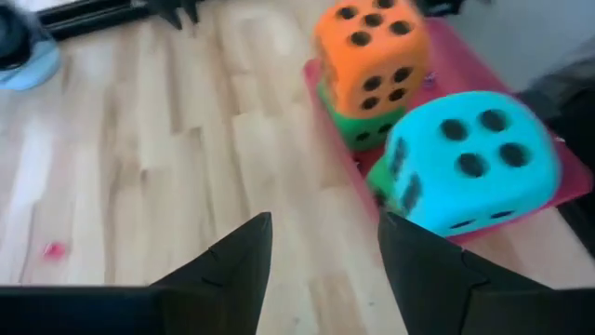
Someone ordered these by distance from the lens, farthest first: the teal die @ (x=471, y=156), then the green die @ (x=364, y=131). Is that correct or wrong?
Wrong.
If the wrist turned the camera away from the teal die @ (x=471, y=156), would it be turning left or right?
Left.
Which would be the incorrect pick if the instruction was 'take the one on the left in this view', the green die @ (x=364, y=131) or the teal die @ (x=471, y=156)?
The teal die.
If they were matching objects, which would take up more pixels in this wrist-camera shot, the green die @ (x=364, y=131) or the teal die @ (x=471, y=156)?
The teal die.
